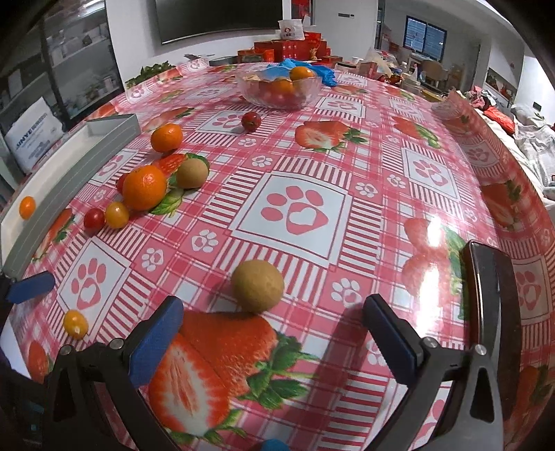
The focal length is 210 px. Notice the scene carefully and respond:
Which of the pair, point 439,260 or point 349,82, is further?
point 349,82

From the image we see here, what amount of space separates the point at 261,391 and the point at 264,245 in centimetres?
8.8

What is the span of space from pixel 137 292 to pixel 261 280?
0.293ft

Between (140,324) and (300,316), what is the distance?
0.082 meters

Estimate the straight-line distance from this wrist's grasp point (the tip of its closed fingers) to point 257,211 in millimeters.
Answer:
62

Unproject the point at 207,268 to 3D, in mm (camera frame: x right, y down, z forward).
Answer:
(-41, 20, 129)

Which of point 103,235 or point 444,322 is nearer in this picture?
point 444,322

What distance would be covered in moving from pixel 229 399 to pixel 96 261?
0.147 metres

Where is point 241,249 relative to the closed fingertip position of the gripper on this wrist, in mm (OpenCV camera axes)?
(-20, -28, 6)

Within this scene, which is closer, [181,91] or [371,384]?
[371,384]

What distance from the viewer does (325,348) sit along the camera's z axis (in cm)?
10.0

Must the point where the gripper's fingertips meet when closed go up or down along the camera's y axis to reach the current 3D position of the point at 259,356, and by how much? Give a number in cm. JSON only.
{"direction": "down", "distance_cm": 2.4}

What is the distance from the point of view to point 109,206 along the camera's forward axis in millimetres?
138

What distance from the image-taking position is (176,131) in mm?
194

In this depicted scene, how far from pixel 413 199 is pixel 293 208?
0.376 ft

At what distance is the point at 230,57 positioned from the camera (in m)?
1.571

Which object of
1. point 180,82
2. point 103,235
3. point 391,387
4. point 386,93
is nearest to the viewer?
point 391,387

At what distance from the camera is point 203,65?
52.4 centimetres

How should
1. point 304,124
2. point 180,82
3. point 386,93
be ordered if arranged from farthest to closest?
point 180,82
point 386,93
point 304,124

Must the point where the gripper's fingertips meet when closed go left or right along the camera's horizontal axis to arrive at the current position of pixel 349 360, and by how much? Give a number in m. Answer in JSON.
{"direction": "right", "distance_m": 0.040}

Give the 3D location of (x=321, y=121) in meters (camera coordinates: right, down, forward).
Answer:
(0.064, -0.148, 0.239)

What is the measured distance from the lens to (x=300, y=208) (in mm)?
154

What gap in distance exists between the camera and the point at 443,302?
107 millimetres

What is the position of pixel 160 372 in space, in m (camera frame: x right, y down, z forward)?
(-0.062, 0.076, 0.089)

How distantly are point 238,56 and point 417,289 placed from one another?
7.732 feet

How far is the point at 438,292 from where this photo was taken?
0.112 m

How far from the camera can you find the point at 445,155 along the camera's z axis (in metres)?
0.214
